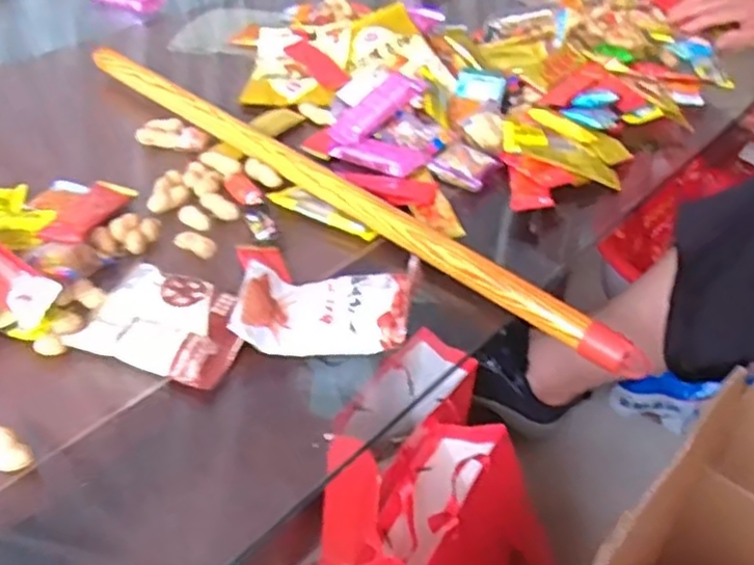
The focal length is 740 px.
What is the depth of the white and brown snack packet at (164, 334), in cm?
50.1
